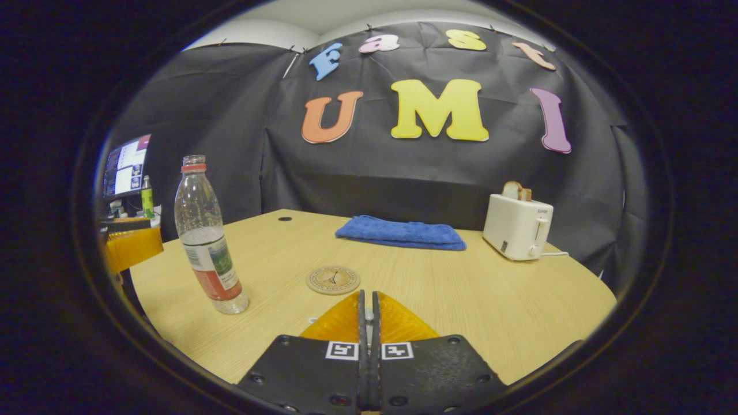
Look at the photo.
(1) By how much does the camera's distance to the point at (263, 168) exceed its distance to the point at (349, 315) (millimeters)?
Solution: around 776 mm
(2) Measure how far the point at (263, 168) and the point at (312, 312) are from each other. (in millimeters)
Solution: around 948 mm
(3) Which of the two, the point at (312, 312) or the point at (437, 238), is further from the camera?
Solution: the point at (437, 238)
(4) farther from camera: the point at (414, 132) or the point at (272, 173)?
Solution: the point at (272, 173)
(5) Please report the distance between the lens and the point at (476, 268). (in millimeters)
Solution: around 340 mm
